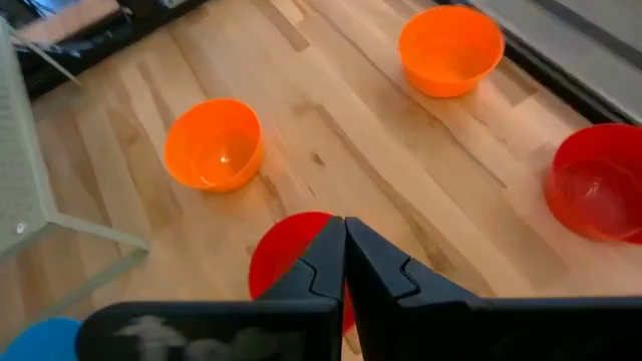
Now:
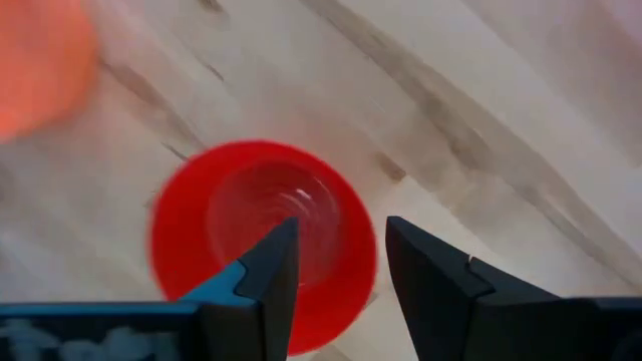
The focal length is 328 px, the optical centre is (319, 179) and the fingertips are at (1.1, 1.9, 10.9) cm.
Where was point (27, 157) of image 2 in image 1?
[199, 209]
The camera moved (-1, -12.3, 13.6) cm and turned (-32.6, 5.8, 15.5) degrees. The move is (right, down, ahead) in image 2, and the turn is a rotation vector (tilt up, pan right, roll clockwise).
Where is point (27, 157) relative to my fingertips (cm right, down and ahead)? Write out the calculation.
Match in image 1: (199, 209)
Lens distortion: small
Without the rotation = (199, 209) rotated by (32.6, -5.8, -15.5) degrees = (133, 52)
Parallax in x = 133 - 27 = 106 px
Pixels from centre = 133 - 319 = -186 px
Depth = (focal length * move right - pixels from centre * move ahead) / parallax = (328 * (-1) - (-186) * 13.6) / 106 = (-328 - (-2529.6)) / 106 = 2201.6 / 106 = 20.8 cm
Right of the camera: about -18.8 cm
Down from the camera: about -1.4 cm
From the fingertips = (right, down, depth) - fingertips = (-18.8, -1.4, 20.8) - (1.1, 1.9, 10.9) = (-19.9, -3.3, 9.9) cm
Between the fingers? no
